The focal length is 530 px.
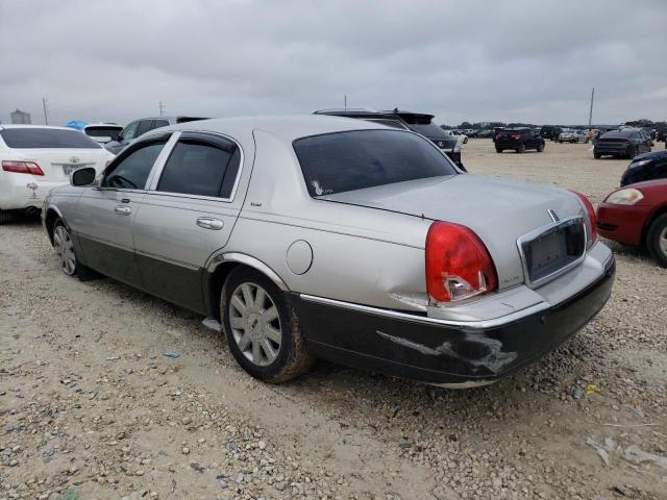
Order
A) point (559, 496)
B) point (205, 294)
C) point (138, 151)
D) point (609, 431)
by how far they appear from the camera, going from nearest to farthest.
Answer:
1. point (559, 496)
2. point (609, 431)
3. point (205, 294)
4. point (138, 151)

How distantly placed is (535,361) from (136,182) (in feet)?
10.0

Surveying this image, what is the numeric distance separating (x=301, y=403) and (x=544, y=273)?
4.77 ft

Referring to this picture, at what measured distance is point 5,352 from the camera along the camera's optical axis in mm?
3547

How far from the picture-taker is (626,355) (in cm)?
340

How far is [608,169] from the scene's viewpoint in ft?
59.8

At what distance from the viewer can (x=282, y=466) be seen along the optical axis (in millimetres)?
2420

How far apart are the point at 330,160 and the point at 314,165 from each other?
0.14 m

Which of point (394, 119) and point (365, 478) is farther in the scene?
point (394, 119)

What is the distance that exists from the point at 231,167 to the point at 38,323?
2.12m

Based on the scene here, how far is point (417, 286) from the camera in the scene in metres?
2.30

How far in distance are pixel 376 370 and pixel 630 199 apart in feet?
13.9

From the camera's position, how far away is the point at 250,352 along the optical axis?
317 cm

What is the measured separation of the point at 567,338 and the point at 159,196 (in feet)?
8.85

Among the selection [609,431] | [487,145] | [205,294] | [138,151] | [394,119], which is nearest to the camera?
[609,431]

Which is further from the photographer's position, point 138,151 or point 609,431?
point 138,151

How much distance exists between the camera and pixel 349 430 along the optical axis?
268 centimetres

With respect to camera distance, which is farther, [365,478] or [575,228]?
[575,228]

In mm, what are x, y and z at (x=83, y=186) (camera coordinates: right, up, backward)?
(-2200, 556, -4668)

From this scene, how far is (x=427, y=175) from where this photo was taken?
11.2 ft

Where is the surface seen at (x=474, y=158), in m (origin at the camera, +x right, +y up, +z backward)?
(6.57, 4.24, -24.64)

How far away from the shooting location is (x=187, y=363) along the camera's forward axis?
11.2ft

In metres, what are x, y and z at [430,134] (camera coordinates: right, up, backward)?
(1.87, 2.21, -10.18)
